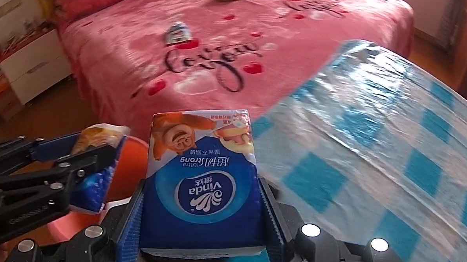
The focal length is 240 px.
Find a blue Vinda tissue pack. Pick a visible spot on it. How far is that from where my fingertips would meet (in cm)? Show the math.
Where the fingertips would meet: at (208, 191), depth ≈ 12.9 cm
Blue Vinda tissue pack: at (202, 208), depth ≈ 9.6 cm
Forward = object depth - fingertip depth = 9.6 - 12.9 = -3.3 cm
Right of the fingertips ≈ -0.2 cm
Down from the fingertips ≈ -0.2 cm
Straight-line distance = √(forward² + right² + down²) = √((-3.3)² + (-0.2)² + (-0.2)²) = 3.3 cm
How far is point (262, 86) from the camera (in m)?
0.514
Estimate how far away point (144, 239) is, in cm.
9.1
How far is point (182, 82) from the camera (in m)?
0.552
